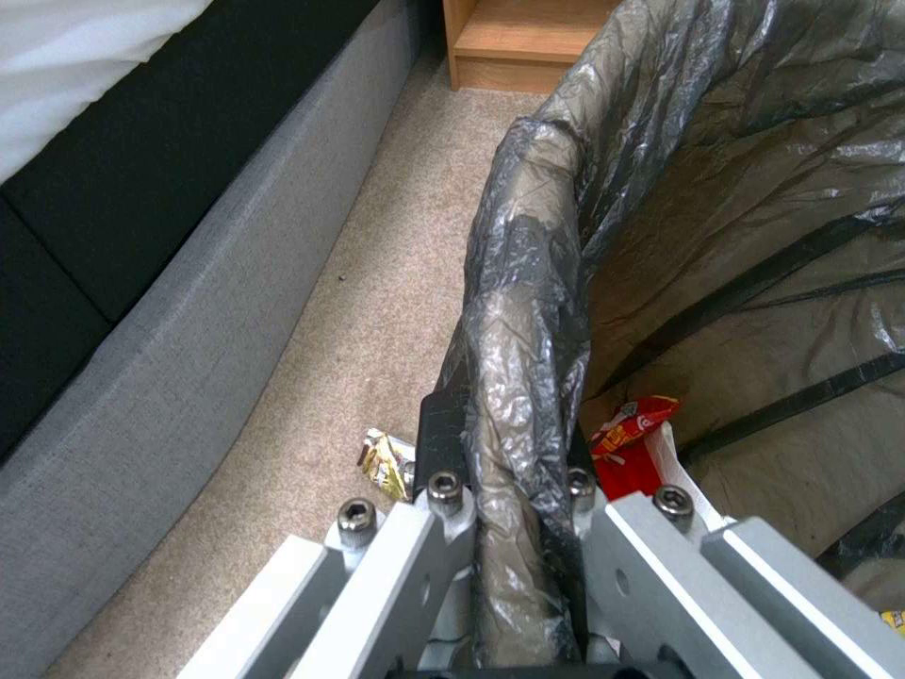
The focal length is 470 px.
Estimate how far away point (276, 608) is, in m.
0.08
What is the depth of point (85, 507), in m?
0.44
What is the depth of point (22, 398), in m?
0.40
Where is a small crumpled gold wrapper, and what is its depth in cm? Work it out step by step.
Position in the image: (386, 461)
Edges: (379, 487), (400, 441)
Size in pixels = √((400 - 379)² + (487 - 441)²) = 51 px
True size ≈ 5.4 cm
Depth = focal length × true size / size in pixels = 470 × 5.4 / 51 = 49.8 cm
